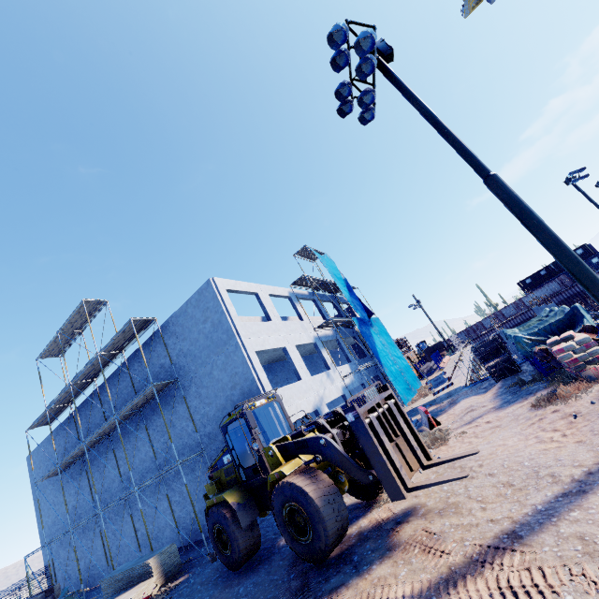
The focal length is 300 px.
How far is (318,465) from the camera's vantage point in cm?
850

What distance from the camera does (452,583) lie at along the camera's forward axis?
14.6 feet

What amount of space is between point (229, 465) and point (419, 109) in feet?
42.5

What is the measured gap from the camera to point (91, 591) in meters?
19.6

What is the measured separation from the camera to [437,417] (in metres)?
14.5

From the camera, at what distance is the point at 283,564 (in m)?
8.16

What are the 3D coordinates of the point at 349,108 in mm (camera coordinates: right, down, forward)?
(1732, -6620, 10359)

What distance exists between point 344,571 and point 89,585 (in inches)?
1031

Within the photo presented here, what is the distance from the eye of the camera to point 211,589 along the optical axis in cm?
924

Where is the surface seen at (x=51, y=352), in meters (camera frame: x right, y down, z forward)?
(-19.03, 4.05, 22.94)

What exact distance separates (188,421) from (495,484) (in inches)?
593

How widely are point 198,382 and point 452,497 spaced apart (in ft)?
43.9

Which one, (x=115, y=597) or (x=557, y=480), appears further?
(x=115, y=597)

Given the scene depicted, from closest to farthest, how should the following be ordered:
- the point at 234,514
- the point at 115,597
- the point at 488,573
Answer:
1. the point at 488,573
2. the point at 234,514
3. the point at 115,597

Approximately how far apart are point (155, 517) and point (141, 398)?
304 inches

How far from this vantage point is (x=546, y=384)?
10.4 meters

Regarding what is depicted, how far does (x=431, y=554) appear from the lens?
5.29m

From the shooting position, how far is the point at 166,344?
17.4 m

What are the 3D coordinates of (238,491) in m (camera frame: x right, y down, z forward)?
(-2.04, 6.40, 9.97)

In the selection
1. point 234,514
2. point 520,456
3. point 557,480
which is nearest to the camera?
point 557,480

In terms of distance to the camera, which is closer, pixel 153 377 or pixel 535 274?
pixel 153 377

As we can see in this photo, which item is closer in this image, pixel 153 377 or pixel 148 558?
pixel 148 558

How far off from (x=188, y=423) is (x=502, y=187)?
1764 centimetres
